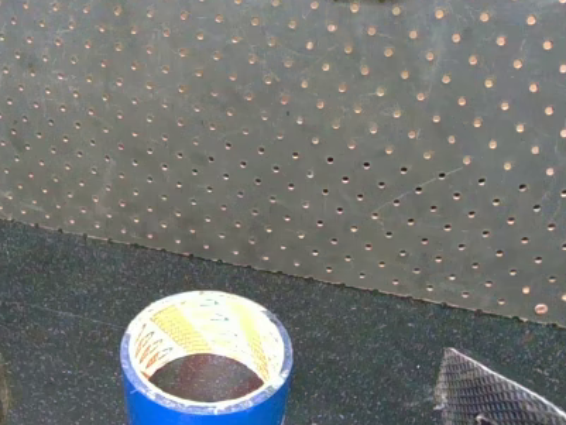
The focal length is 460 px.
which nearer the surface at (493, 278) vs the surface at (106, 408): the surface at (106, 408)
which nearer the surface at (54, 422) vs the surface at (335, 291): the surface at (54, 422)
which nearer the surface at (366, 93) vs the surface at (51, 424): the surface at (51, 424)
